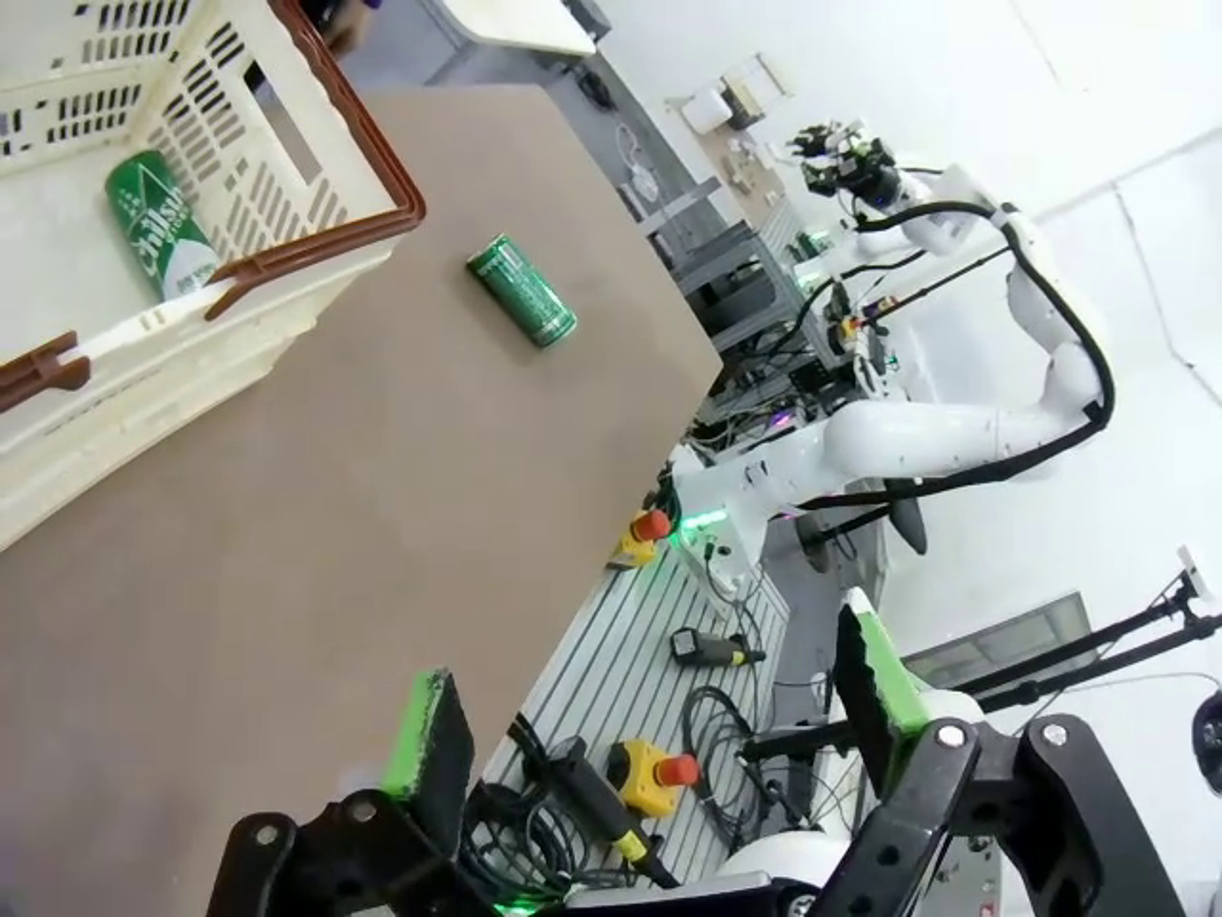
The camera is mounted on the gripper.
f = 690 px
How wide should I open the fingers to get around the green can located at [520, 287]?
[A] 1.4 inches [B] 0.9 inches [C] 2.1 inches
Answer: [C] 2.1 inches
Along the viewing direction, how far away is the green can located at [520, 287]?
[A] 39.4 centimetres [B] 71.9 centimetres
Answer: [B] 71.9 centimetres
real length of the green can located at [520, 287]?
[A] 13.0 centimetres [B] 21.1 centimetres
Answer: [A] 13.0 centimetres
